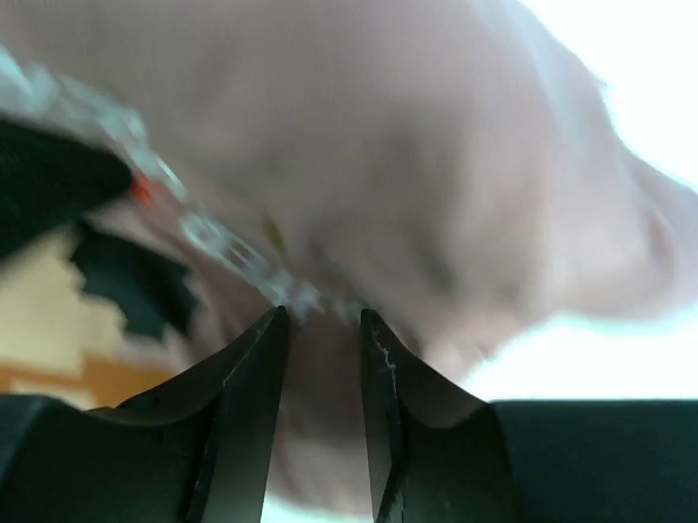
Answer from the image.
### Estimate how far from the lens the spot at <170, 149> is. Use inches. Number only.
5.2

### Along the viewing direction, how far away is the spot at <351, 311> in inches? Number only.
5.9

### Can you tell how far the spot at <314, 448> is from the camera in inches? Number only.
6.3

### So how far is the spot at <528, 8> from the spot at <351, 311> in inches? Number only.
4.2

### How far does the spot at <528, 8> lie from the point of view of this shot in inches? Number only.
5.5

### Which one is closer to the lens, the spot at <4, 185> or the spot at <421, 315>, in this image?
spot at <4, 185>

